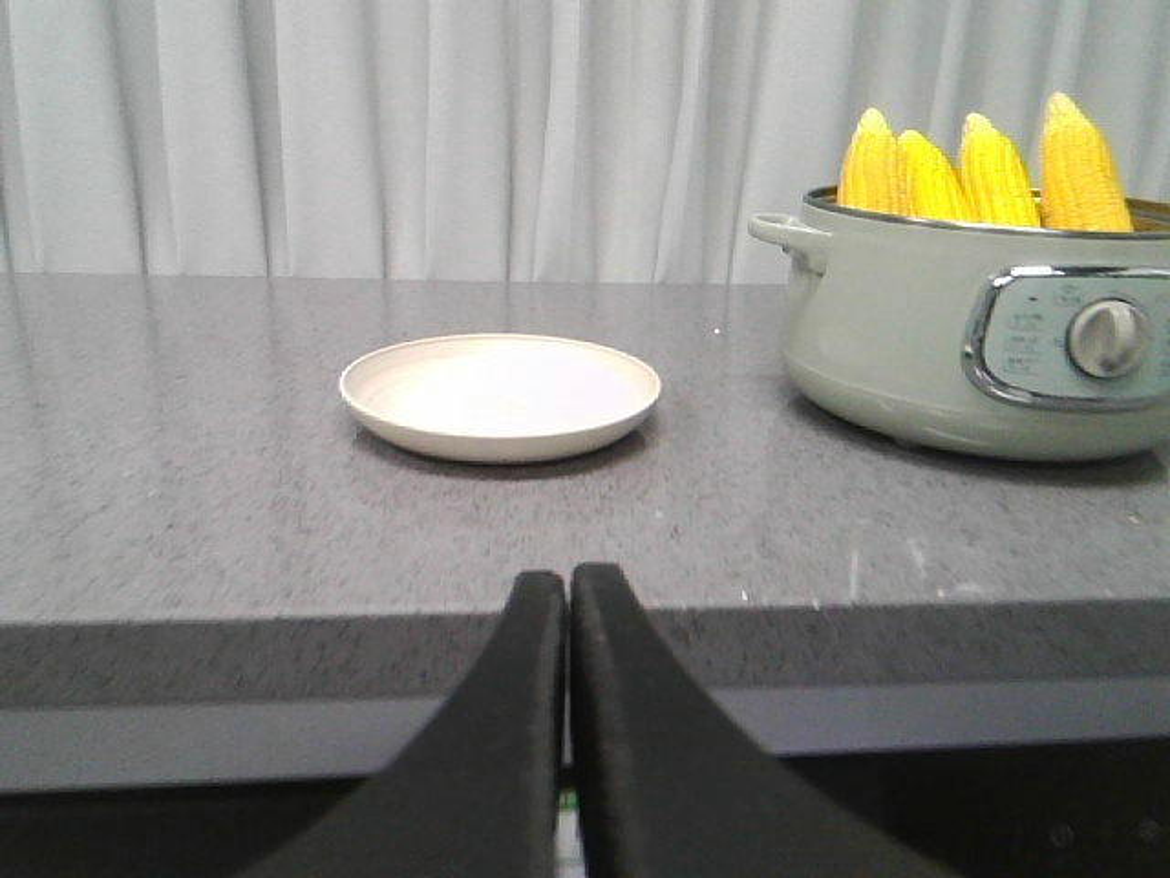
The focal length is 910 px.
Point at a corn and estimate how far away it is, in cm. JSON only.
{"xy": [969, 169], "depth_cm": 62.9}
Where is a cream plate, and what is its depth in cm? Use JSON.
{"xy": [499, 392], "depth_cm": 59.6}
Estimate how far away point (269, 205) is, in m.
0.932
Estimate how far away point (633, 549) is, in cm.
41.7
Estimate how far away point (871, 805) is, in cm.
42.9
